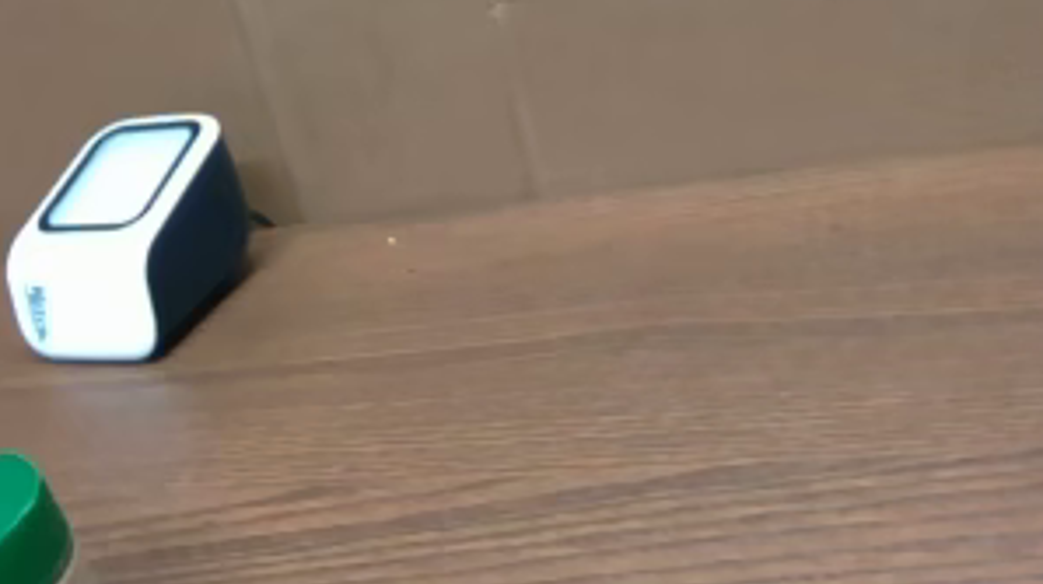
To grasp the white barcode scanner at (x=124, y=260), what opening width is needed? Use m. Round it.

0.12 meters.

